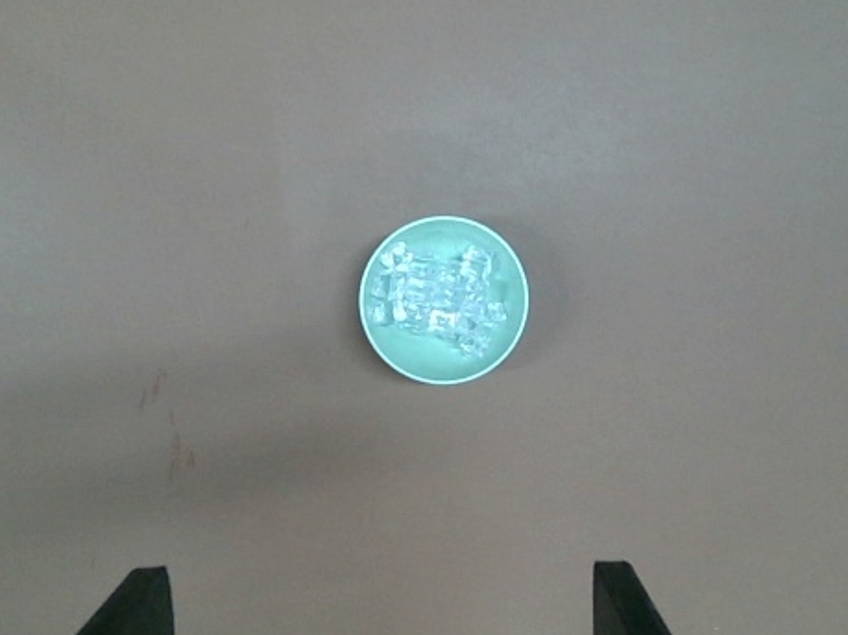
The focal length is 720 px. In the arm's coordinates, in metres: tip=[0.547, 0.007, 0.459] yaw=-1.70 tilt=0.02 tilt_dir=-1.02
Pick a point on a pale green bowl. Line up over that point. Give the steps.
Pale green bowl: pixel (424, 359)
Going straight down, the gripper lands at: (405, 334)
Error right in the picture ≈ 0.015 m
Error up in the picture ≈ -0.020 m
Picture right, in the arm's axes = (cos(yaw), sin(yaw)) = (cos(-1.70), sin(-1.70)) = (-0.129, -0.992)
Picture up, in the arm's axes = (-sin(yaw), cos(yaw)) = (0.992, -0.129)
Move = error right × picture right + error up × picture up = 0.015 × (-0.129, -0.992) + (-0.020) × (0.992, -0.129) = (-0.022, -0.012) m
Goal = tip + move = (0.547, 0.007) + (-0.022, -0.012) = (0.525, -0.005) m
Length of the move = √((-0.022)² + (-0.012)²) = 0.025 m
Already lined up (within 0.02 m)? 0.025 ≥ 0.02, so no
